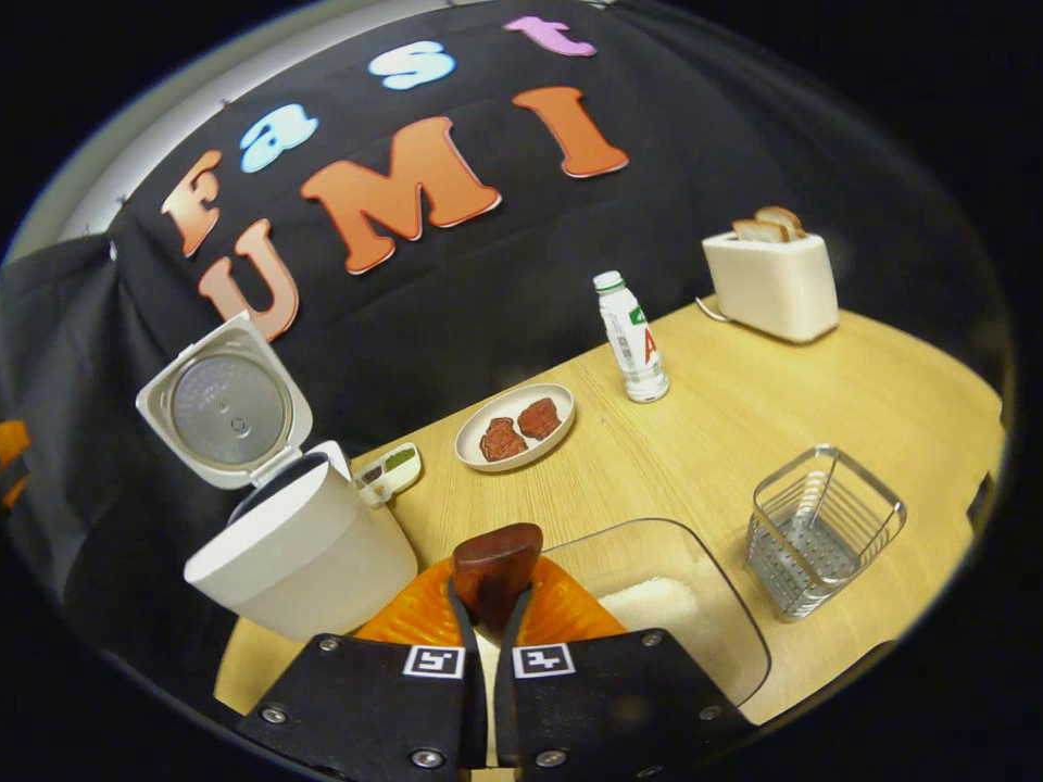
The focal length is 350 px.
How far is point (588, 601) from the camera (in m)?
0.093
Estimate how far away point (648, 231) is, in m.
0.581
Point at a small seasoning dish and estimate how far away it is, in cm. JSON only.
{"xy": [389, 474], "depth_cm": 57.9}
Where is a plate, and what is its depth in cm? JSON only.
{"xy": [519, 398], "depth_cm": 58.4}
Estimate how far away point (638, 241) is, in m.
0.595
